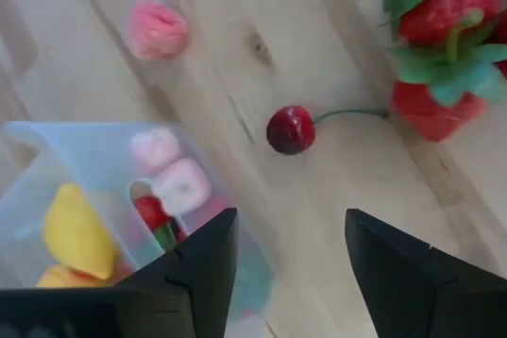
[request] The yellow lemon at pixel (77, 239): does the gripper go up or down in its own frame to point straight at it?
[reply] down
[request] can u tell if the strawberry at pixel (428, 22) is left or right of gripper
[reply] right
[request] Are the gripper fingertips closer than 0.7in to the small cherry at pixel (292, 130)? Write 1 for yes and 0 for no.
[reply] 0
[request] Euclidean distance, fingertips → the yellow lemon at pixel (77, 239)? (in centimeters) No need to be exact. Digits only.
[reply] 14
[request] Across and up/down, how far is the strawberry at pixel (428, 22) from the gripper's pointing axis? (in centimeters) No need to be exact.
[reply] 4 right; 7 up
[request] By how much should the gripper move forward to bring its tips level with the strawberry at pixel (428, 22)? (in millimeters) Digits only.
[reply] 17
